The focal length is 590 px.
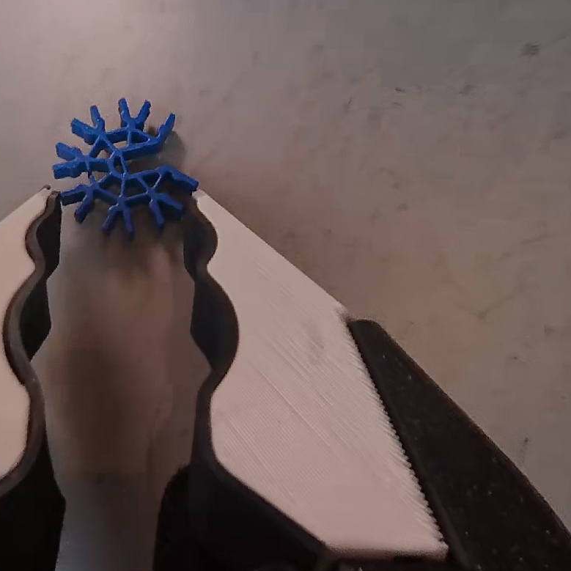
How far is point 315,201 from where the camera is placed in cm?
15.5

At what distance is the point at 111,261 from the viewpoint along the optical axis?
14.9cm

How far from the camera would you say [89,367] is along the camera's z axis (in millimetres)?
142

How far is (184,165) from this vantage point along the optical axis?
0.156m

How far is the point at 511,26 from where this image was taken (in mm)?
169

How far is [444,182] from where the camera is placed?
0.158 metres

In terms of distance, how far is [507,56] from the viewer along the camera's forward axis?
0.167 meters

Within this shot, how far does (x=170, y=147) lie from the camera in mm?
157

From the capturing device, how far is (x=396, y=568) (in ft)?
0.224
